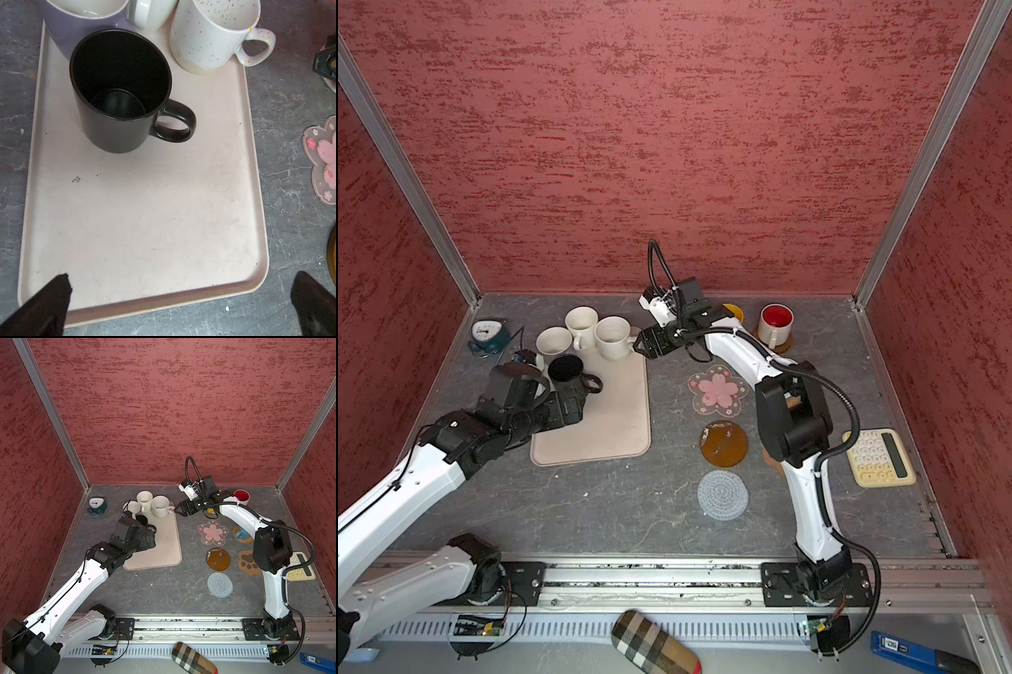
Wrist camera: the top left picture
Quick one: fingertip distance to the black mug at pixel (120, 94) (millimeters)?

roughly 231 mm

